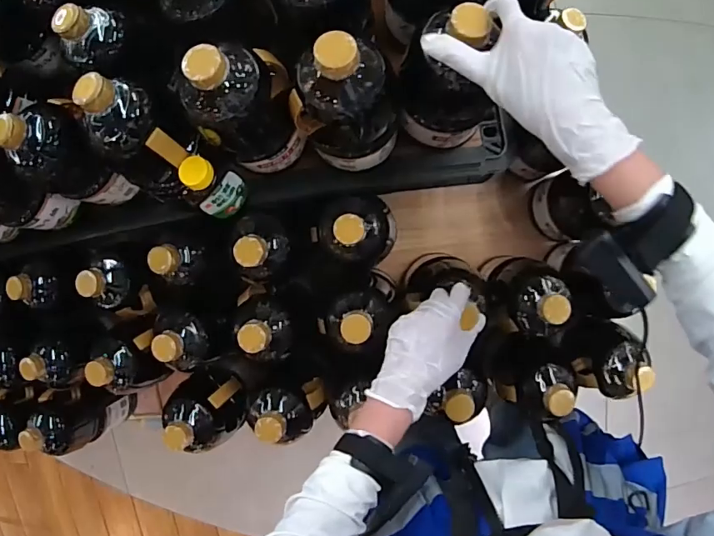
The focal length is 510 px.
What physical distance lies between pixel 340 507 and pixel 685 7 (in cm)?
230.0

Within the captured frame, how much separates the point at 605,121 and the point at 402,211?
0.537 m

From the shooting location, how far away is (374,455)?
447mm

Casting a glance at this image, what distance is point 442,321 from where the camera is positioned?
51.9 cm

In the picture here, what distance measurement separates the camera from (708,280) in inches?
11.38

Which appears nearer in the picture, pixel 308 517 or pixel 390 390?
pixel 308 517

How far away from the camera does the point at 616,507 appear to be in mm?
398

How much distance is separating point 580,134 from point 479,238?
508mm

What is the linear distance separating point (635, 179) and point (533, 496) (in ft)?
0.953

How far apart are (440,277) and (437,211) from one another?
8.99 inches

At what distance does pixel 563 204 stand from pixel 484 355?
249 millimetres

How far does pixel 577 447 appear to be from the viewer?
18.51 inches

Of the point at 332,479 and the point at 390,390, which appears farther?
the point at 390,390

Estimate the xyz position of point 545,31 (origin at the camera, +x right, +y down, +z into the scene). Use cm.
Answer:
(13.5, -17.2, 32.3)

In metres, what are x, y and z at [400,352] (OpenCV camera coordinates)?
(0.044, 0.085, 0.515)

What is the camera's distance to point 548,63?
12.67 inches

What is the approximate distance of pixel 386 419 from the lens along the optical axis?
47.2cm

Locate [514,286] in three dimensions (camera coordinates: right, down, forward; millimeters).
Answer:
(198, 22, 625)

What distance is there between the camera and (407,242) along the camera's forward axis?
2.755ft

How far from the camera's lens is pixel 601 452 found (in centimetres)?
46.3
